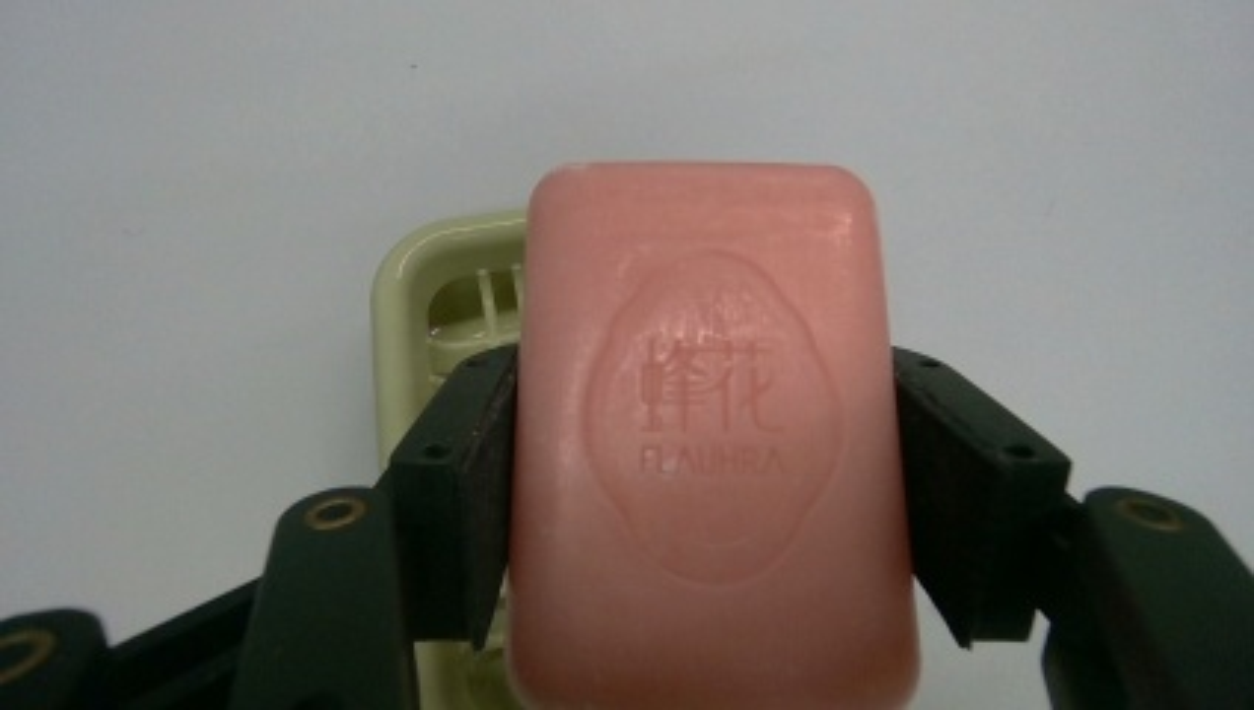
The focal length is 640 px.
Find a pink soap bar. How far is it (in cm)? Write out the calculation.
Location: (711, 587)
Endpoints: (519, 436), (894, 436)
Span in the image = 894 − 519 = 375 px
Actual span ≈ 4.8 cm
Depth = focal length × actual span / span in the image = 640 × 4.8 / 375 = 8.2 cm
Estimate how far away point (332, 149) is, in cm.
19.8
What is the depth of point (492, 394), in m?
0.083
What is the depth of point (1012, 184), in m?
0.206
